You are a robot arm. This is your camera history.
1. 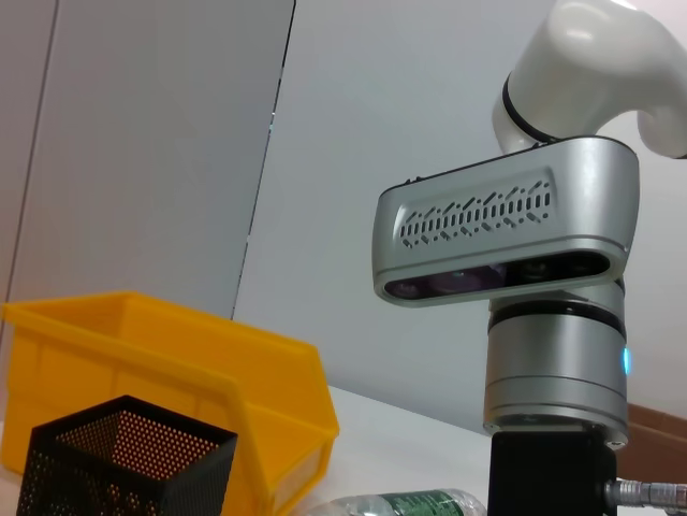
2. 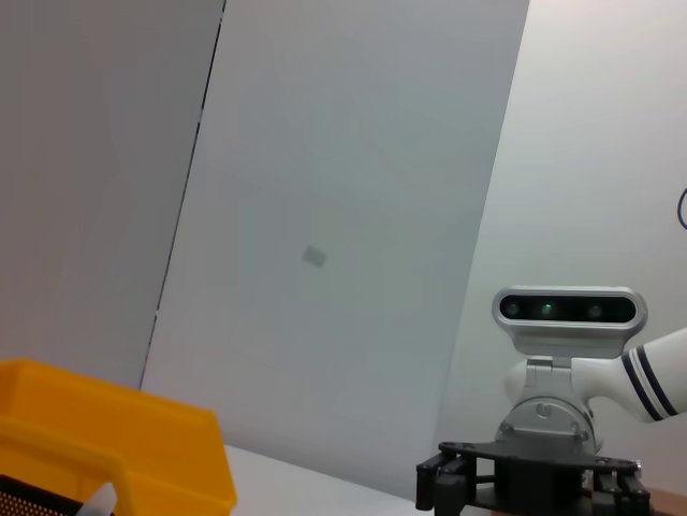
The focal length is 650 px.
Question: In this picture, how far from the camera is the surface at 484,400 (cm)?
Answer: 213 cm

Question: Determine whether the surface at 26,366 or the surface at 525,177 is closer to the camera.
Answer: the surface at 26,366

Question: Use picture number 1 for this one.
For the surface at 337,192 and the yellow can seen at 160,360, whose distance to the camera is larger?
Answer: the surface at 337,192

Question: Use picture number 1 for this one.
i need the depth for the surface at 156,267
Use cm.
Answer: 70 cm

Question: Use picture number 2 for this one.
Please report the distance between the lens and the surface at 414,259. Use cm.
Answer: 84 cm

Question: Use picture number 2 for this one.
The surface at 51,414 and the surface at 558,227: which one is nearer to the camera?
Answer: the surface at 51,414

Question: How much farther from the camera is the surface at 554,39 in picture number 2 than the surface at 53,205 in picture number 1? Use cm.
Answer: 151 cm

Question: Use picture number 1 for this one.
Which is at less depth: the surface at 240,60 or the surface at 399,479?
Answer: the surface at 399,479

